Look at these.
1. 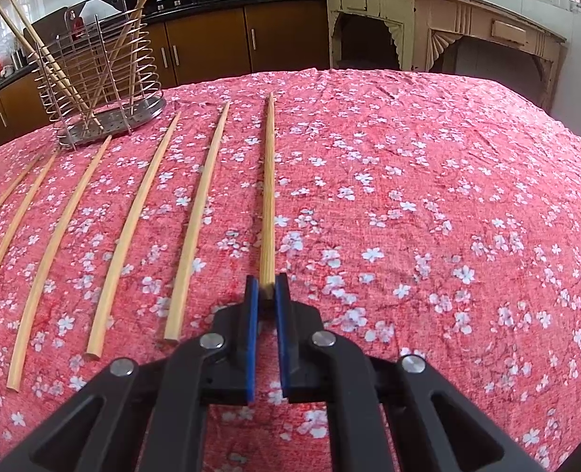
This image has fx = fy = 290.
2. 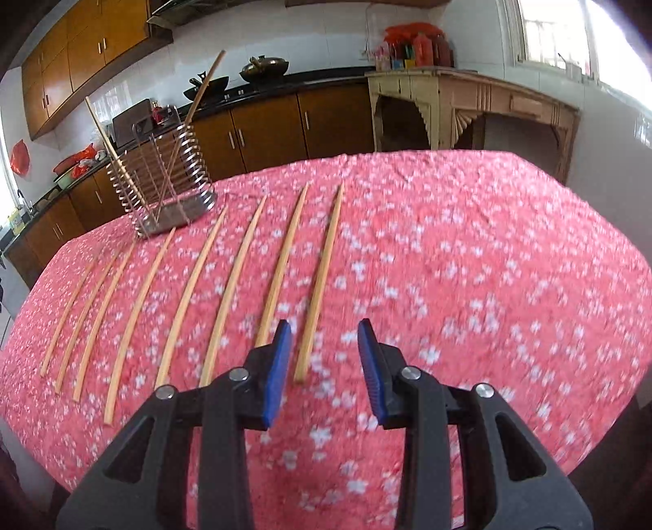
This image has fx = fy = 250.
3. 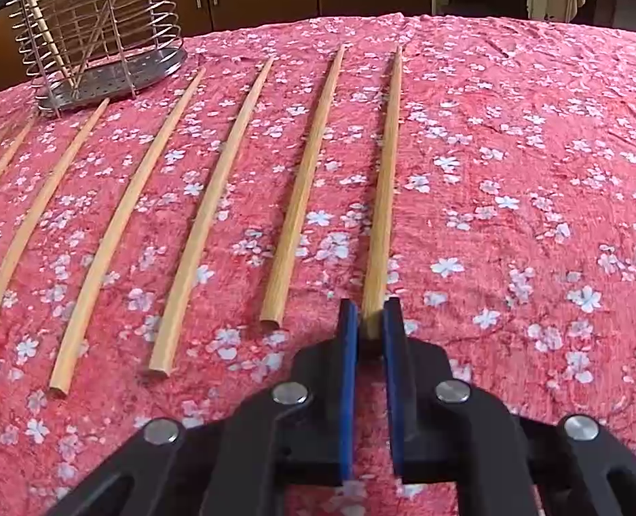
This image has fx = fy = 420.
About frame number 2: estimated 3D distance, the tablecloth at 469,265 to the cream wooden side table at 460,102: 25.1 inches
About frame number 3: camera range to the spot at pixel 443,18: 14.7 inches
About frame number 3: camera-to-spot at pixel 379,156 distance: 7.6 inches
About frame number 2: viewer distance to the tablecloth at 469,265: 7.3 inches
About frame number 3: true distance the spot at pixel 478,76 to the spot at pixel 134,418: 11.2 inches
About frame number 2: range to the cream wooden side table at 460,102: 20.7 inches
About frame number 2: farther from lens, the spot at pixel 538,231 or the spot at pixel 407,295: the spot at pixel 538,231
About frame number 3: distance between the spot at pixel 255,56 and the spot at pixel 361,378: 11.3 inches
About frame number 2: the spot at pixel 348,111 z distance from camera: 47.3 inches
